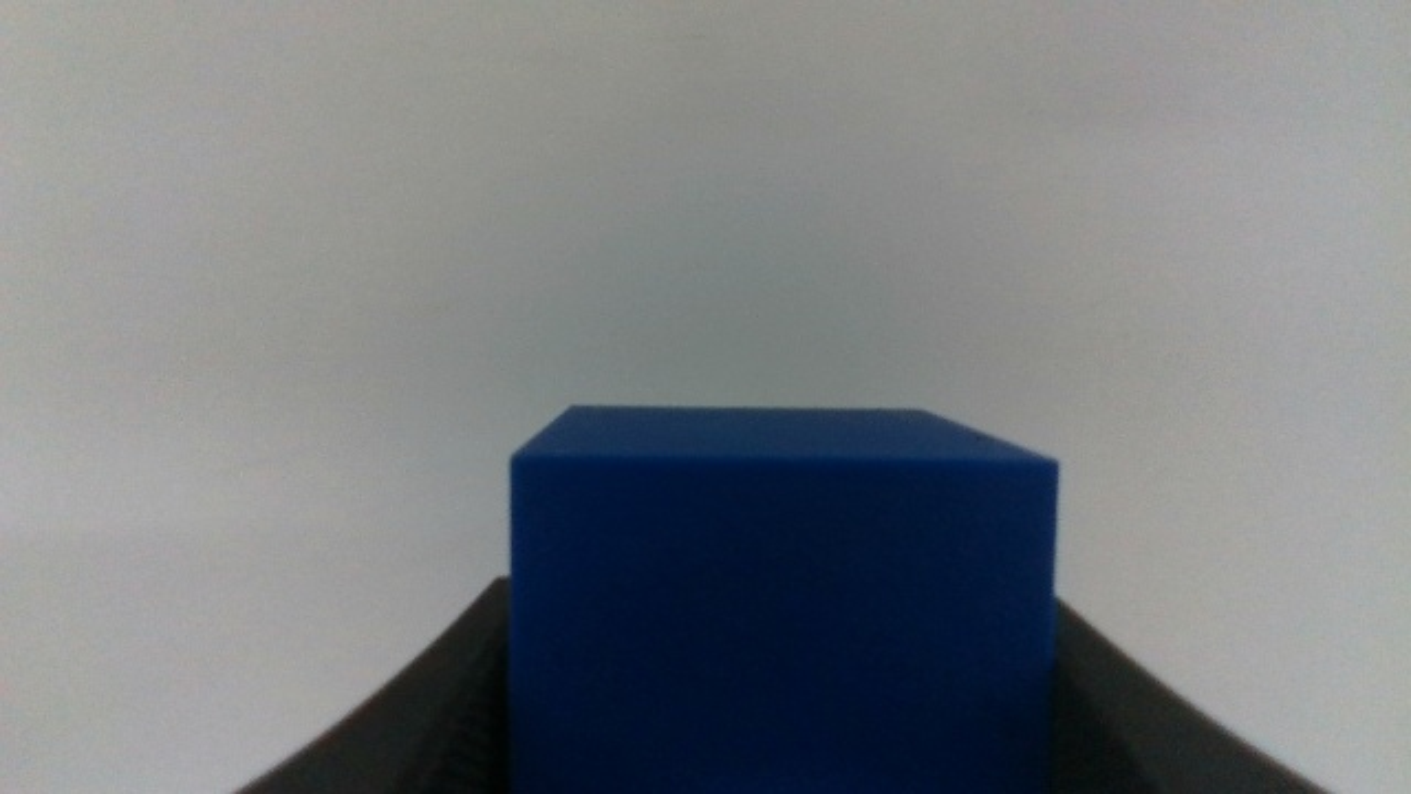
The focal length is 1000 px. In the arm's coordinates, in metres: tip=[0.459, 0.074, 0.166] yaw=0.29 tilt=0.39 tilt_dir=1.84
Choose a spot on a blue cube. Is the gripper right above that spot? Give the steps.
Blue cube: pixel (785, 596)
Spot straight below the gripper: (761, 660)
Gap right in the image ≈ 0.003 m
Gap up in the image ≈ 0.009 m
Image right, in the arm's axes = (cos(yaw), sin(yaw)) = (cos(0.29), sin(0.29)) = (0.958, 0.286)
Image up, in the arm's axes = (-sin(yaw), cos(yaw)) = (-0.286, 0.958)
Move = gap right × image right + gap up × image up = 0.003 × (0.958, 0.286) + 0.009 × (-0.286, 0.958) = (0.000, 0.009) m
Goal = tip + move = (0.459, 0.074) + (0.000, 0.009) = (0.459, 0.083) m
Distance to move = √(0.000² + 0.009²) = 0.009 m
Lined up (within 0.02 m)? 0.009 < 0.02, so yes
